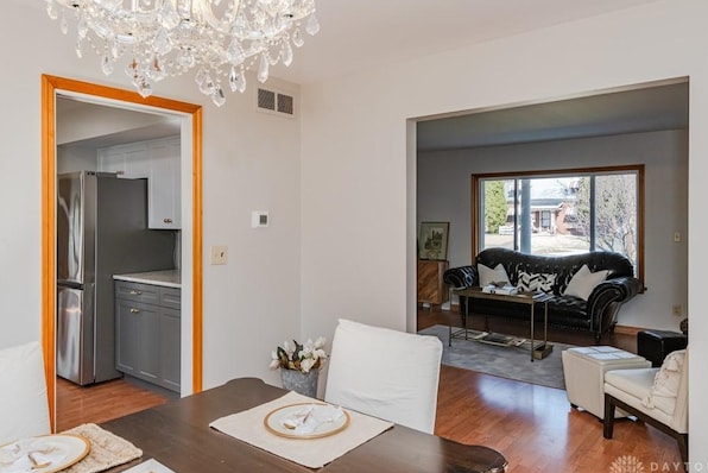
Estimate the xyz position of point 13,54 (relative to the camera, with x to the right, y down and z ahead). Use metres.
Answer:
(-1.56, -0.84, 2.30)

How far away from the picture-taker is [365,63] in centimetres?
323

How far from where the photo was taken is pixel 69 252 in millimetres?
4058

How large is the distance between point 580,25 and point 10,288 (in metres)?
3.03

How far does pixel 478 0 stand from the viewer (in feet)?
7.53

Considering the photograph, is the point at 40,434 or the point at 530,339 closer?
the point at 40,434

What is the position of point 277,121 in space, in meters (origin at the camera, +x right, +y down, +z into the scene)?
(-0.54, -0.82, 3.54)

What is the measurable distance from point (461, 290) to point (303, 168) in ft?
8.49

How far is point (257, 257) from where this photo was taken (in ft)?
11.2

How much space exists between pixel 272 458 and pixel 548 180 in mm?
6262

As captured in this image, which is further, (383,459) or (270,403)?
(270,403)

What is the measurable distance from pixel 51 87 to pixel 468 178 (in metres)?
5.84

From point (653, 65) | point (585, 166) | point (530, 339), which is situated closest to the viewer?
point (653, 65)

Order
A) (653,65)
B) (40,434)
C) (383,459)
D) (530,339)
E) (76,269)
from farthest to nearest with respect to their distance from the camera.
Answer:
1. (530,339)
2. (76,269)
3. (653,65)
4. (40,434)
5. (383,459)

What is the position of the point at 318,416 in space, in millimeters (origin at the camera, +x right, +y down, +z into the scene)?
(-109, 561, 1555)

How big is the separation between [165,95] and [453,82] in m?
1.69

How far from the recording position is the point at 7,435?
1.51 metres

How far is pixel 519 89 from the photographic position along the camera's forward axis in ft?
8.91

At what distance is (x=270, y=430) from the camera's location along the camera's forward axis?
4.87 feet

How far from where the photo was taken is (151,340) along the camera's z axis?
3886 mm

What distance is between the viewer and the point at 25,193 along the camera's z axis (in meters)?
2.33

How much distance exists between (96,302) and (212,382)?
5.02ft

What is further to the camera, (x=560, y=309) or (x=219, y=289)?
(x=560, y=309)
